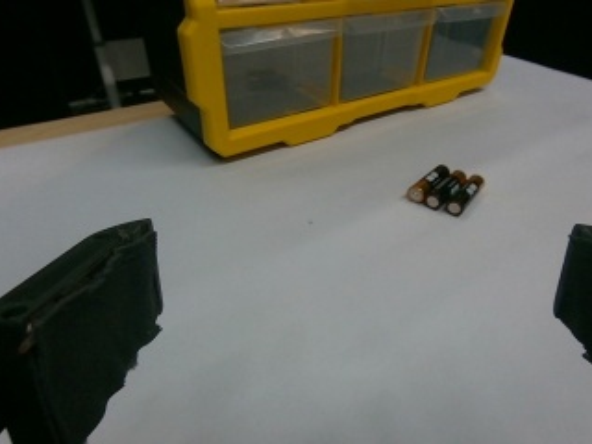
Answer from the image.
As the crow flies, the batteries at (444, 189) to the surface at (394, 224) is 53 mm.
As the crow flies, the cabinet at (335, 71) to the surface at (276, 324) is 257 mm.
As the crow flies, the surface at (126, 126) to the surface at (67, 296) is 384 mm.
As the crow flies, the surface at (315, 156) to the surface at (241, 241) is 130 mm.
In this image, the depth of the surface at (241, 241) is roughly 275 mm.
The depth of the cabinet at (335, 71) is 378 mm.
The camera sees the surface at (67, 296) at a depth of 65 mm.
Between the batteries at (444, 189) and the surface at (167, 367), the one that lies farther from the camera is the batteries at (444, 189).
